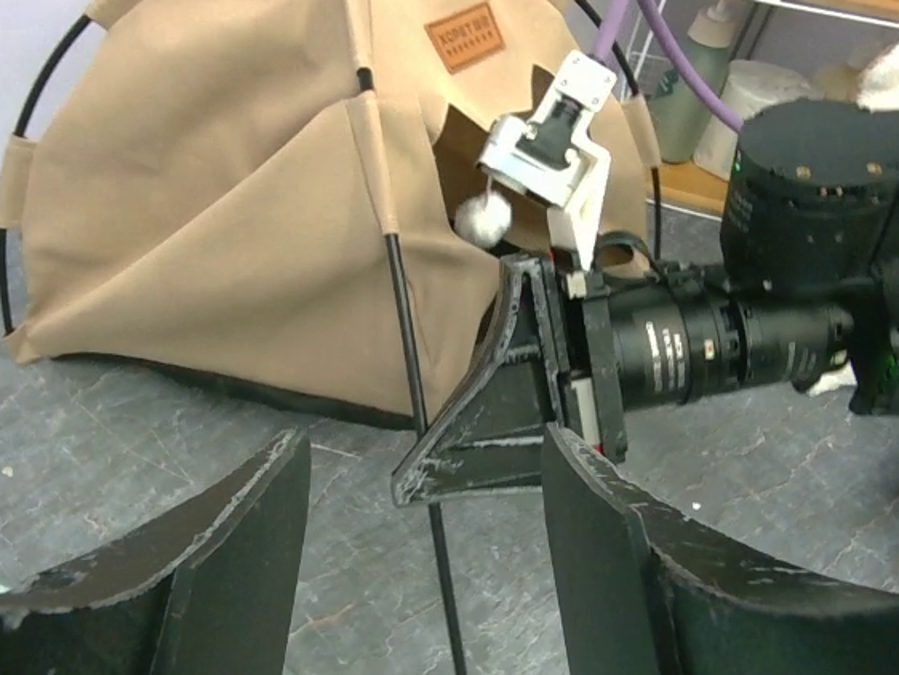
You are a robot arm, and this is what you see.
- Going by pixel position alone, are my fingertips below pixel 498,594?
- no
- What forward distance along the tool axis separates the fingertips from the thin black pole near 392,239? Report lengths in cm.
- 19.9 centimeters
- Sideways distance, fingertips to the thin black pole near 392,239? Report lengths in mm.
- left by 20 millimeters
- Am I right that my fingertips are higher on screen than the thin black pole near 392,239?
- no
